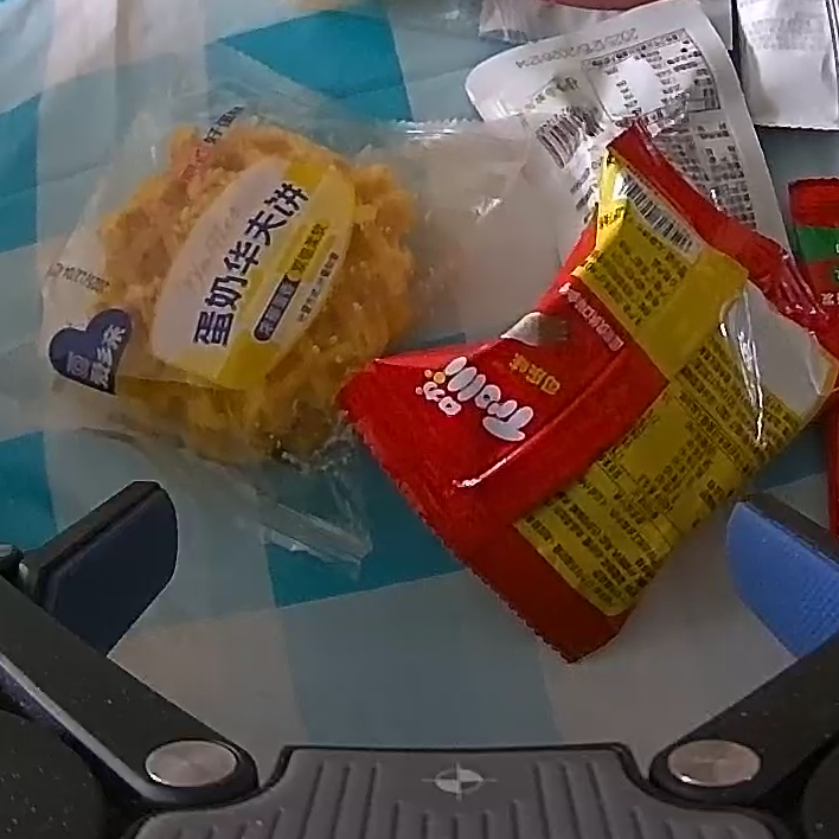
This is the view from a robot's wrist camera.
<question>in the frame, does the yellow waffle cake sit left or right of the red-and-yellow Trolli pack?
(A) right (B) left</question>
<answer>(B)</answer>
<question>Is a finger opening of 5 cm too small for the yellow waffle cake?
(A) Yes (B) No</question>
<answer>(A)</answer>
